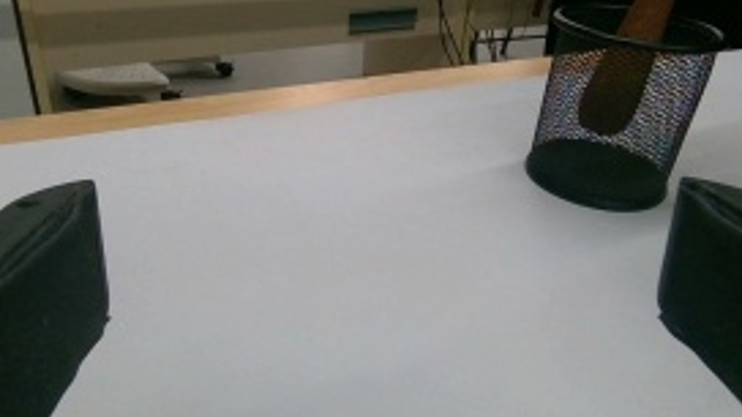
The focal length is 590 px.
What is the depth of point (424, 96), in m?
0.49
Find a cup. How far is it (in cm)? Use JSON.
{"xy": [598, 167], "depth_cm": 33.1}
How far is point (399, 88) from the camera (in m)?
0.56
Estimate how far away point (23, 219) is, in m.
0.08
